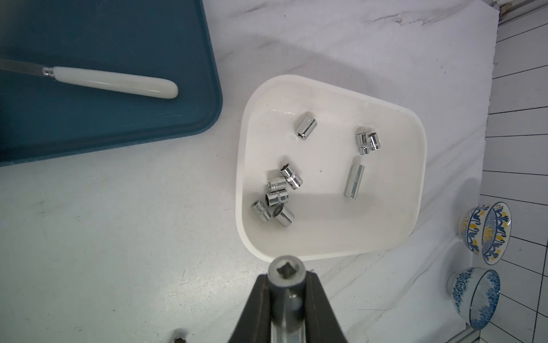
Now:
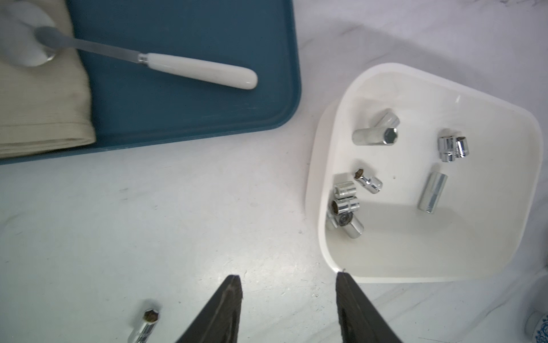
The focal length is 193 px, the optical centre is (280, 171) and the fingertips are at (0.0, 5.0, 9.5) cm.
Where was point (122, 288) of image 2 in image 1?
[44, 306]
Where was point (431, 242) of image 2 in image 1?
[356, 223]
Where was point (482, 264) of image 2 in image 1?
[390, 236]
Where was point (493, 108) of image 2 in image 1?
[383, 108]
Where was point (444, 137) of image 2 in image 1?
[360, 133]
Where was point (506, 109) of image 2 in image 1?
[392, 109]
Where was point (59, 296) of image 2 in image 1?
out of view
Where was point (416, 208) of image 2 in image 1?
[343, 196]
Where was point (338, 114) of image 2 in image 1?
[250, 119]
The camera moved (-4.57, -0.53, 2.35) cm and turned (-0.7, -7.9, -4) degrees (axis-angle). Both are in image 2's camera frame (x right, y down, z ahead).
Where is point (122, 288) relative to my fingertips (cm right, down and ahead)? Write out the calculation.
Same point in image 1: (44, 306)
Lens distortion: small
Without the rotation = (44, 306) rotated by (0.7, 7.9, 4) degrees = (95, 271)
Disparity in x = 95 - 122 = -27 px
Pixels from centre = 95 - 280 = -185 px
Depth = (focal length × move right - pixels from centre × move ahead) / disparity = (193 × (-4.57) - (-185) × 2.35) / (-27) = (-882.01 - (-434.75)) / (-27) = -447.26 / (-27) = 16.6 cm
Right of the camera ≈ -13.8 cm
Down from the camera ≈ 9.5 cm
Offset = (right, down, depth) - fingertips = (-13.8, 9.5, 16.6) - (0.0, 5.0, 9.5) = (-13.8, 4.5, 7.1) cm
Between the fingers? no
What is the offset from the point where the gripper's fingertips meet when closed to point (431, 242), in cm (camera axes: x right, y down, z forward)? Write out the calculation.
Same point in image 1: (356, 223)
Lens distortion: small
Without the rotation = (356, 223) rotated by (0.7, 7.9, 4) degrees = (384, 230)
Disparity in x = 384 - 431 = -47 px
Pixels from centre = 384 - 280 = 104 px
Depth = (focal length × move right - pixels from centre × move ahead) / disparity = (193 × (-4.57) - 104 × 2.35) / (-47) = (-882.01 - 244.4) / (-47) = -1126.41 / (-47) = 24.0 cm
Right of the camera ≈ 18.8 cm
Down from the camera ≈ 8.3 cm
Offset = (right, down, depth) - fingertips = (18.8, 8.3, 24.0) - (0.0, 5.0, 9.5) = (18.8, 3.3, 14.5) cm
Between the fingers? no
